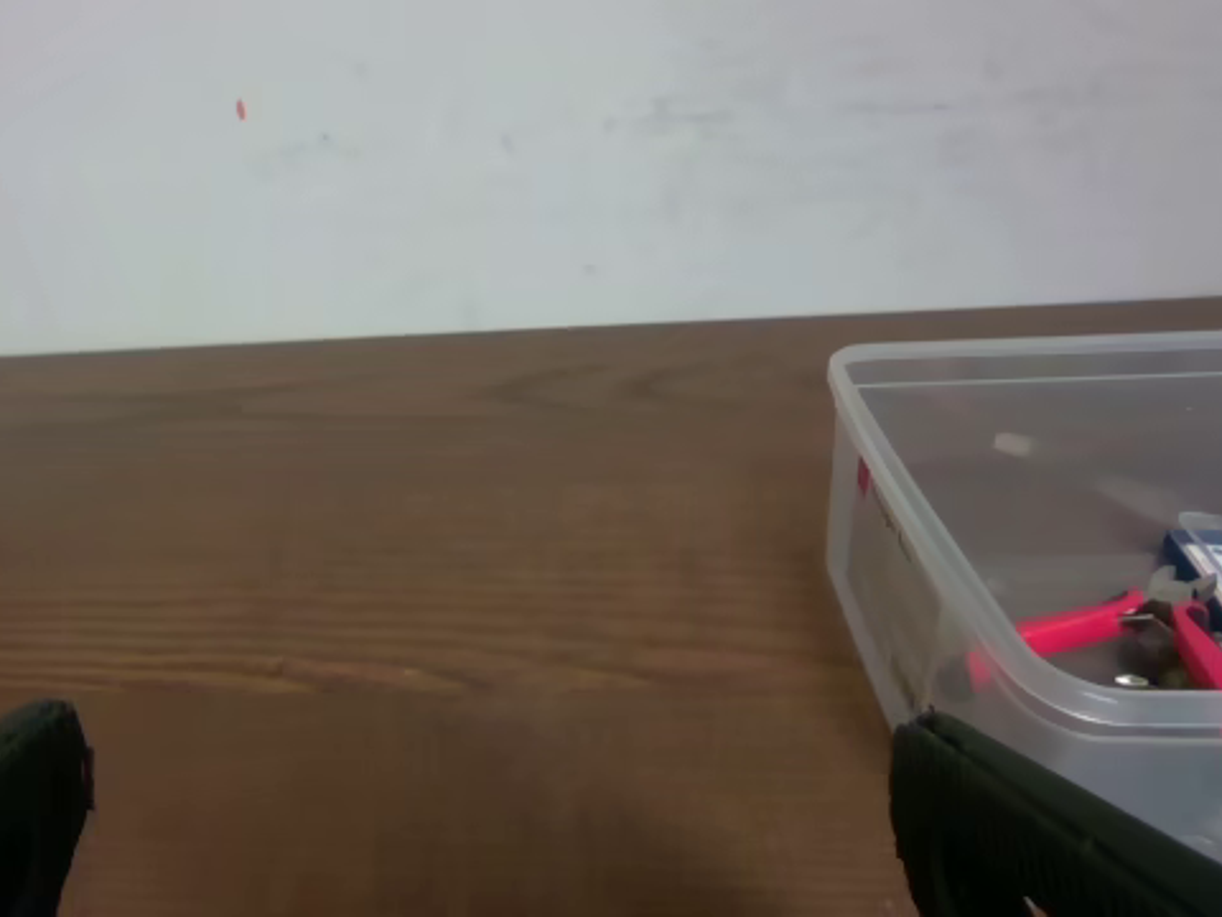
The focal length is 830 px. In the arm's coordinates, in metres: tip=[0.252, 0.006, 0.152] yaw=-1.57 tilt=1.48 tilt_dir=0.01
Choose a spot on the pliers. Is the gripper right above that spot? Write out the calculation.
Pliers: pixel (1085, 620)
Where the gripper would land: below the picture
Offset right in the picture ~ 0.209 m
Offset up in the picture ~ 0.164 m
Picture right, in the arm's axes = (cos(yaw), sin(yaw)) = (cos(-1.57), sin(-1.57)) = (0.001, -1.000)
Picture up, in the arm's axes = (-sin(yaw), cos(yaw)) = (1.000, 0.001)
Move = offset right * picture right + offset up * picture up = 0.209 * (0.001, -1.000) + 0.164 * (1.000, 0.001) = (0.164, -0.209) m
Goal = tip + move = (0.252, 0.006) + (0.164, -0.209) = (0.416, -0.203) m
Distance to move = sqrt(0.164**2 + (-0.209)**2) = 0.266 m
Lined up (within 0.02 m)? 0.266 >= 0.02, so no
